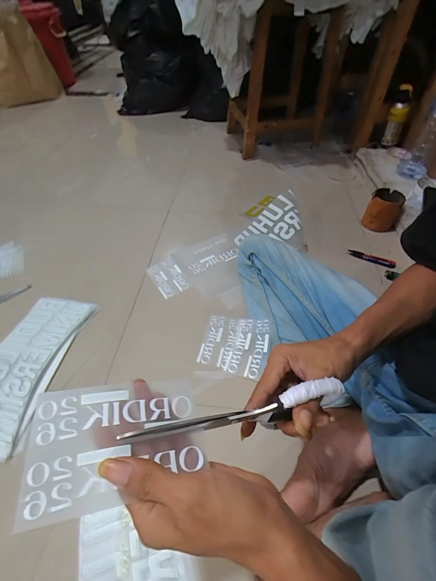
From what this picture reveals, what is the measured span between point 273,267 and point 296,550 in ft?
1.481

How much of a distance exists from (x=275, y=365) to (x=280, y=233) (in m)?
0.577

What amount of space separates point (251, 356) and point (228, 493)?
1.254 feet

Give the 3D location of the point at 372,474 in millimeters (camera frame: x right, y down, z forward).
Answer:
(239, 285, 429)

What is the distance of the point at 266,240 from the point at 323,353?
0.378 meters

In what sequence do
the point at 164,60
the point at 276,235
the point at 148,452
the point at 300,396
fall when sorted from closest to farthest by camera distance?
1. the point at 148,452
2. the point at 300,396
3. the point at 276,235
4. the point at 164,60

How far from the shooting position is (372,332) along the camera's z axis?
0.319 m

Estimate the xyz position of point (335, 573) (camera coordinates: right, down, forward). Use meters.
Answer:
(0.074, 0.178, 0.174)

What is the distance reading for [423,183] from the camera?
33.86 inches

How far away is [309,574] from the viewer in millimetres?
167

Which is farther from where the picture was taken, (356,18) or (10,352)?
(356,18)

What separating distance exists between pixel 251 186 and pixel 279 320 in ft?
2.055

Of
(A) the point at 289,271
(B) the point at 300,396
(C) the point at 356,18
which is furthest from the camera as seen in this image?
(C) the point at 356,18

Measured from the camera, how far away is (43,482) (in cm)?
17.8

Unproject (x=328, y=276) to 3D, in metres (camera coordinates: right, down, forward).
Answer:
(0.209, -0.026, 0.524)

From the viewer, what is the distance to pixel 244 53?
1.061 m

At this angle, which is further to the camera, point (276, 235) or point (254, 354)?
point (276, 235)

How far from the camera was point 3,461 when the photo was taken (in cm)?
45.2

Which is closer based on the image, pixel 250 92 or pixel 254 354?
pixel 254 354

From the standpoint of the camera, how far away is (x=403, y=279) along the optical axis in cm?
38.6

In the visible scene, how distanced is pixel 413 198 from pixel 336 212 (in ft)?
0.717

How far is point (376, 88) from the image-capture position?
101.7cm

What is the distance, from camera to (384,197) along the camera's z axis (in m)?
0.809
